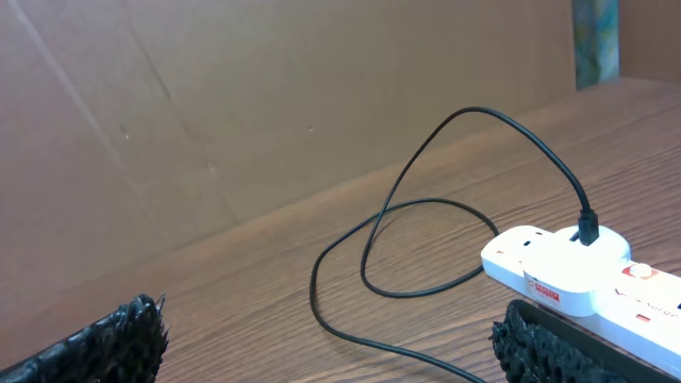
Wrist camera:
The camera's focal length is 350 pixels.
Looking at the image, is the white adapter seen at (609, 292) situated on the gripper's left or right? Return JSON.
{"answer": "right"}
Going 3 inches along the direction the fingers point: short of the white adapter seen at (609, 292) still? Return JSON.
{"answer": true}
